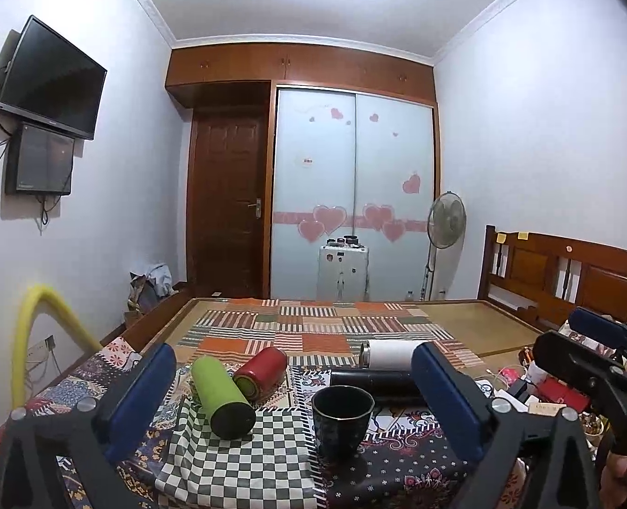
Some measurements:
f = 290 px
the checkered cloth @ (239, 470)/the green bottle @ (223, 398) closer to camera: checkered cloth
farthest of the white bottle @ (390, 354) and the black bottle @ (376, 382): white bottle
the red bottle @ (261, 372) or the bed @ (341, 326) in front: red bottle
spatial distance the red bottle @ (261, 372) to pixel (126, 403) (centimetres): 38.7
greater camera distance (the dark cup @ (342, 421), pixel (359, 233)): pixel (359, 233)
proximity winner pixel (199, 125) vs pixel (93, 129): pixel (93, 129)
